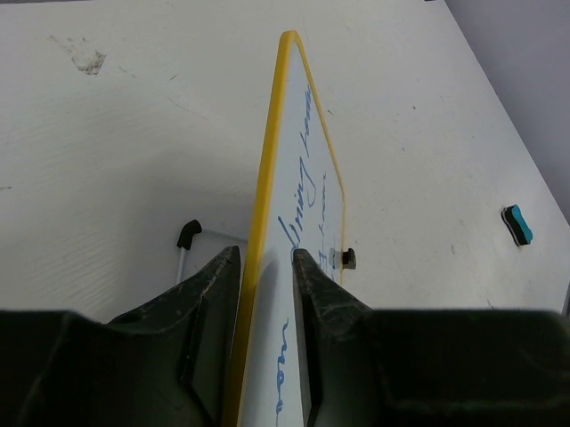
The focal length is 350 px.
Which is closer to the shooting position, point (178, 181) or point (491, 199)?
point (178, 181)

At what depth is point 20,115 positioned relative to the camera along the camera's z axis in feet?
0.786

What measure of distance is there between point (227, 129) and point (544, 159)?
864 mm

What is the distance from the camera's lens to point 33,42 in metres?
0.258

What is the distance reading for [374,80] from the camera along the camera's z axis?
0.515m

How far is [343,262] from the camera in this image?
35.4cm

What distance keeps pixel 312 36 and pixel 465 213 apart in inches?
14.12

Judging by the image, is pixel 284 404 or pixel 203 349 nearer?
pixel 203 349

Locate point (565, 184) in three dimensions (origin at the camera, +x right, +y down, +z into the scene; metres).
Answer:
(0.695, -0.078, 0.835)

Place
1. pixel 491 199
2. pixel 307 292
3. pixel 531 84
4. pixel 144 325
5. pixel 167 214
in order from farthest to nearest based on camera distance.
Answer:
pixel 531 84 > pixel 491 199 > pixel 167 214 > pixel 307 292 > pixel 144 325

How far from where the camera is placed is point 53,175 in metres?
0.241

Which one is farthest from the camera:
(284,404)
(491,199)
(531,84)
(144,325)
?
(531,84)

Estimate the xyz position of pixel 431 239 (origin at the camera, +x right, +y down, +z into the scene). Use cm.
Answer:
(21.2, 3.2, 48.2)

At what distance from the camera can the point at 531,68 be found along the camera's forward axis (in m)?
0.787

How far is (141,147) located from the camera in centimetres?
28.3

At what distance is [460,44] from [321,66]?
0.499 metres

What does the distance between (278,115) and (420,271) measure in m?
0.357

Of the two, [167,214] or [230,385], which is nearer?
[230,385]

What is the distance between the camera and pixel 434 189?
52.2 cm

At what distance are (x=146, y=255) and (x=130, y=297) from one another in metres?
0.032

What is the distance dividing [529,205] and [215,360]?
2.736ft

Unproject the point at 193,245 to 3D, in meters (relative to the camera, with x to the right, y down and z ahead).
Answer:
(-0.068, 0.023, 0.283)

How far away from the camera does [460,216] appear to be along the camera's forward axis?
21.44 inches
